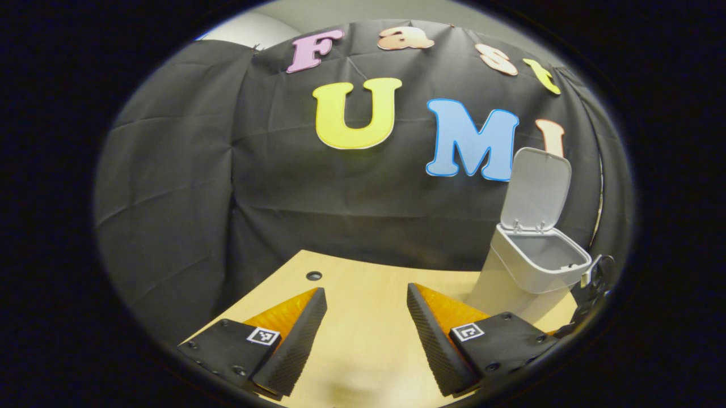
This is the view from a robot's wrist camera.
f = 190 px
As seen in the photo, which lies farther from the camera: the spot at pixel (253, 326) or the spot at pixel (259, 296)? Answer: spot at pixel (259, 296)
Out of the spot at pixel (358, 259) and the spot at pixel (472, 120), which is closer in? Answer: spot at pixel (472, 120)
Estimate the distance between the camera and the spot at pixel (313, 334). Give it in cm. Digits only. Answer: 9.5
